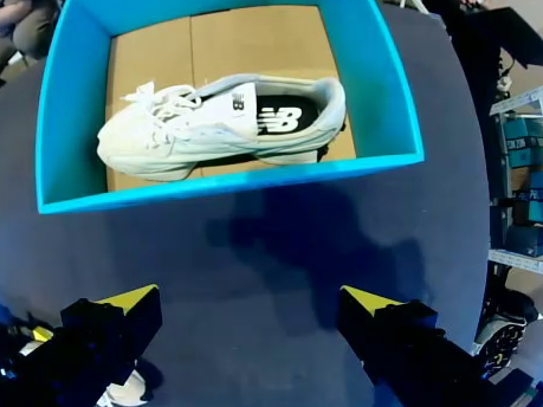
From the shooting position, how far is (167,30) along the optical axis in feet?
0.981

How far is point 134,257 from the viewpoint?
1.015ft

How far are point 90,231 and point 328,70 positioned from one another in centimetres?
43.0

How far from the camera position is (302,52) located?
319mm

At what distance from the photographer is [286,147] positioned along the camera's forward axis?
23.6cm

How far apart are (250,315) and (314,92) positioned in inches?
11.61

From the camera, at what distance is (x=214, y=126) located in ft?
0.656

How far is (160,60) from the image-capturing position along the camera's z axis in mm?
301

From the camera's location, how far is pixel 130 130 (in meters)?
0.235

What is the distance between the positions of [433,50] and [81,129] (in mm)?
613

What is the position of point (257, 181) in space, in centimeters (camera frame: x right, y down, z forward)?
(-1.0, -1.6, 18.2)

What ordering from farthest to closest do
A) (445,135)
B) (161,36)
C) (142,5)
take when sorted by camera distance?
(445,135), (161,36), (142,5)

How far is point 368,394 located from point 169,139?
533 mm

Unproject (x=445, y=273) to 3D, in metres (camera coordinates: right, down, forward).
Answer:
(0.312, 0.124, 0.352)

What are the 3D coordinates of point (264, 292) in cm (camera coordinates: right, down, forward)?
(-0.8, 12.2, 32.6)

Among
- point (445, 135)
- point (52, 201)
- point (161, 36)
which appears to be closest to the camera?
point (52, 201)

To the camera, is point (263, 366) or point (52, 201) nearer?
point (52, 201)

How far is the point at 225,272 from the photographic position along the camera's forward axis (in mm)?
321

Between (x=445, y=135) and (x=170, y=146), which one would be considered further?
(x=445, y=135)

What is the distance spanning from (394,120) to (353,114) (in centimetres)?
9.8

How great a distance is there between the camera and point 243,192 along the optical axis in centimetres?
32.0

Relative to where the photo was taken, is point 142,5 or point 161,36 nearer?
point 142,5

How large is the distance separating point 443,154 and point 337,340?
1.137ft
